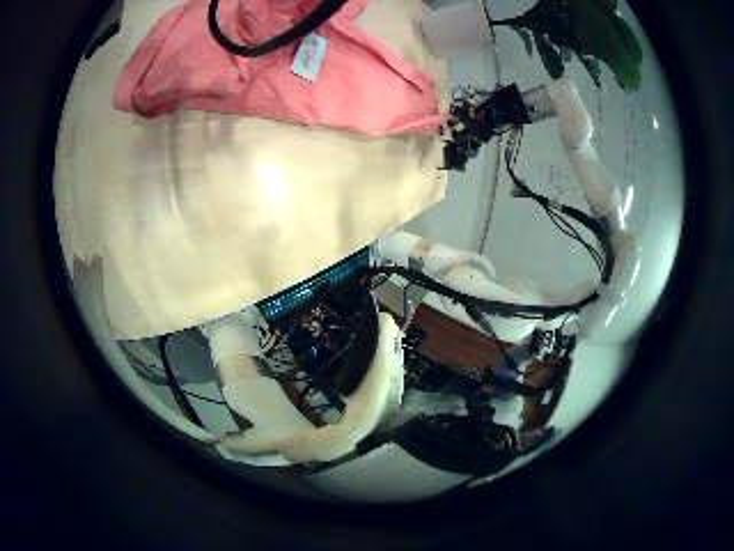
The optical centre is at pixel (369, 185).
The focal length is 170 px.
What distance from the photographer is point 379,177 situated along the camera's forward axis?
396 millimetres

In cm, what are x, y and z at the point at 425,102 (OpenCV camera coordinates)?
(15.4, -23.1, 43.8)

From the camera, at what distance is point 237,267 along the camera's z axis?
0.207 meters

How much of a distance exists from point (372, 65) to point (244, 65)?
9.19 inches

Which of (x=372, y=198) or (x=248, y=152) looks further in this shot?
(x=372, y=198)

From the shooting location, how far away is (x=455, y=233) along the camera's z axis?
1.177 meters

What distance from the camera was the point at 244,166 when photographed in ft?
0.663

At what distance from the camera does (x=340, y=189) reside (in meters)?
0.325

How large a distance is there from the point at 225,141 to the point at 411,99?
391 mm

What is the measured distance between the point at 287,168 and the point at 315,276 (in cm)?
27.2

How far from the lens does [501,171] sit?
870 millimetres

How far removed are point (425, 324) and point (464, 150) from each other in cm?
150.1

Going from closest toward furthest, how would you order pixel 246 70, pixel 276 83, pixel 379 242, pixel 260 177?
pixel 246 70 < pixel 276 83 < pixel 260 177 < pixel 379 242

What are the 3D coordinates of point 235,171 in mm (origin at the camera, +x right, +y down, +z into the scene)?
(-179, -20, 194)

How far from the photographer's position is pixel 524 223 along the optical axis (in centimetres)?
82.9

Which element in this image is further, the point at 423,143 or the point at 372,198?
the point at 423,143

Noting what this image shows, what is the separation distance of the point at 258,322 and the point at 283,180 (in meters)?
0.312

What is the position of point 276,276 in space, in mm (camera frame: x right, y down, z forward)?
(-162, 157, 256)

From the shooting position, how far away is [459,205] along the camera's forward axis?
1.105 meters

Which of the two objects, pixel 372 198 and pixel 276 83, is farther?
pixel 372 198

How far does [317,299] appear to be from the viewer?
1.262 feet

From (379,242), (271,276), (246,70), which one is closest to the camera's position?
(246,70)

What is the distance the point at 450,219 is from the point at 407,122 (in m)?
1.020
